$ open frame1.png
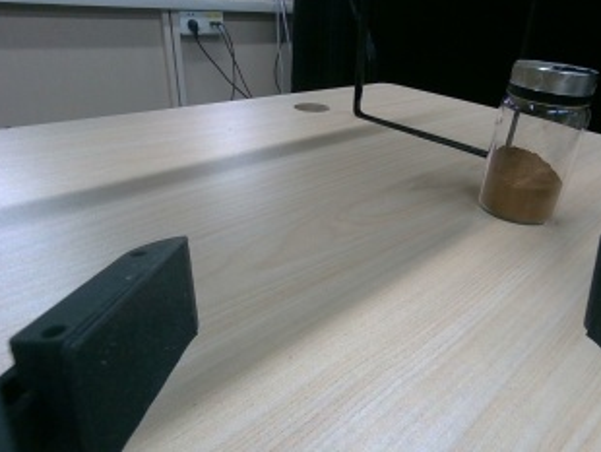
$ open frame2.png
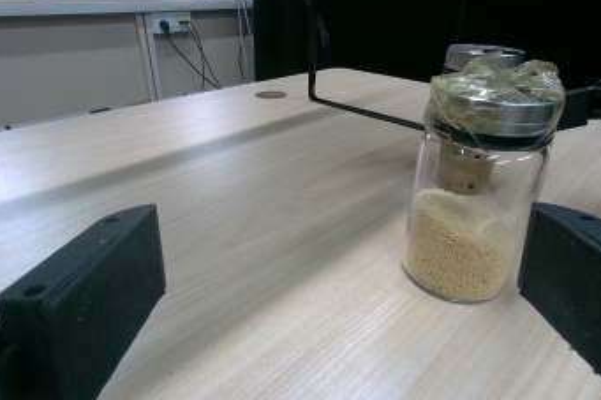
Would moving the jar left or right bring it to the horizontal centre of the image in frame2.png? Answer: left
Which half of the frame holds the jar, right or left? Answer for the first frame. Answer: right
